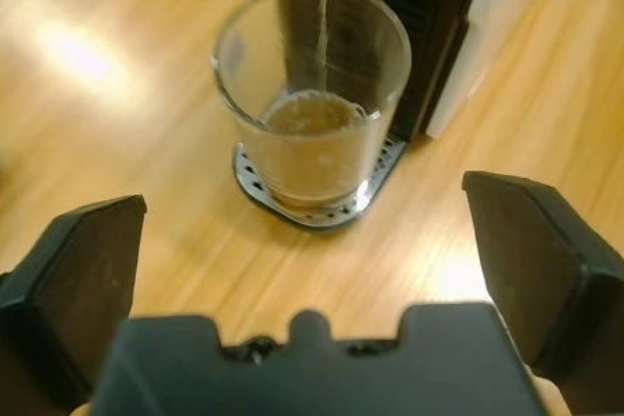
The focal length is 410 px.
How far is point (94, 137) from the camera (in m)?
0.27
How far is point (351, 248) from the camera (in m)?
0.24
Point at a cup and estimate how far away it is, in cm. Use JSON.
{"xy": [311, 56], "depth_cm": 19.4}
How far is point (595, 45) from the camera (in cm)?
28.2
